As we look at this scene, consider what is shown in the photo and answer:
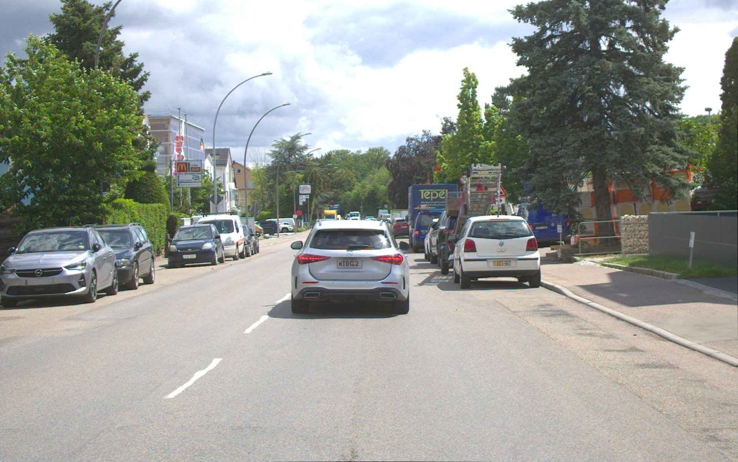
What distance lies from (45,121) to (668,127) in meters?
19.6

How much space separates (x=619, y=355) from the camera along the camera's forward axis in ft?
47.7

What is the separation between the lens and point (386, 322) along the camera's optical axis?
19.4 m

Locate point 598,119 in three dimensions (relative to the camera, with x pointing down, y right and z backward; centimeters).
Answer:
(-328, 716, -4069)

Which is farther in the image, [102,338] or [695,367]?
[102,338]

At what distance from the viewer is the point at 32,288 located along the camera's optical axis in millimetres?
23758

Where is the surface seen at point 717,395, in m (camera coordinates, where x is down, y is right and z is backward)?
(1.44, 3.02, -11.35)

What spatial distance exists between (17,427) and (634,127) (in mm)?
33688

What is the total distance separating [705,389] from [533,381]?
1.59 m

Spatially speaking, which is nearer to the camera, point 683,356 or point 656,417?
point 656,417

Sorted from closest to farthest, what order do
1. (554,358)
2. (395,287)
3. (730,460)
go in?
(730,460)
(554,358)
(395,287)

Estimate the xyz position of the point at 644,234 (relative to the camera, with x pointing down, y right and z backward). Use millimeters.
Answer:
(225, 7749, -36800)

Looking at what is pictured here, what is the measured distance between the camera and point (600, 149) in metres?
44.4

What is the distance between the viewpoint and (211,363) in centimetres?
1398

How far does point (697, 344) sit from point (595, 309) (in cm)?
585

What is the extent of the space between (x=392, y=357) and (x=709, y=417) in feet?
16.9

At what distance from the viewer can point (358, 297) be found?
62.2ft

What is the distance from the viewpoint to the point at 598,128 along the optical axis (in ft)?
136

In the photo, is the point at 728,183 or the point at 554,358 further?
the point at 728,183

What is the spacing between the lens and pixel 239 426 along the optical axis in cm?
987

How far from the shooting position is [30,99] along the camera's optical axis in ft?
137

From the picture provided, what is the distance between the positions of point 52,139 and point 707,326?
30.4 m

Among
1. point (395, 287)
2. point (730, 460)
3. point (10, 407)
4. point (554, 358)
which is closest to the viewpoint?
point (730, 460)
